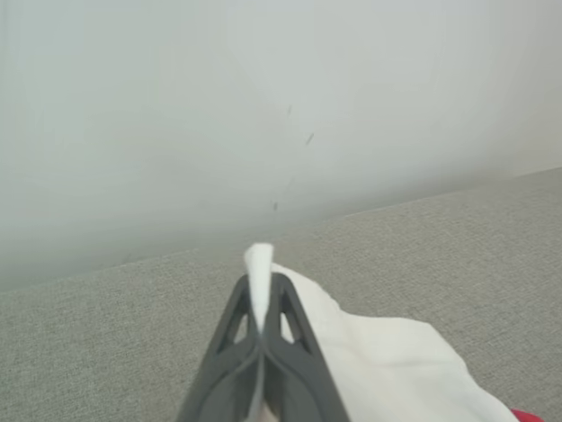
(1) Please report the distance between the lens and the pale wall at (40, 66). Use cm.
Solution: About 30.6 centimeters.
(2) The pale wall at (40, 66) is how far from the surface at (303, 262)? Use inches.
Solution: About 9.2 inches.
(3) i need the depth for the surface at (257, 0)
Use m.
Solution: About 0.348 meters.
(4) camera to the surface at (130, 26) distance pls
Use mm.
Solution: About 318 millimeters.
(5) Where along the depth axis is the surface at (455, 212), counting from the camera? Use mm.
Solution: About 397 millimeters.
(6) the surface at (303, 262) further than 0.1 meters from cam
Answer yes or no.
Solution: Yes.
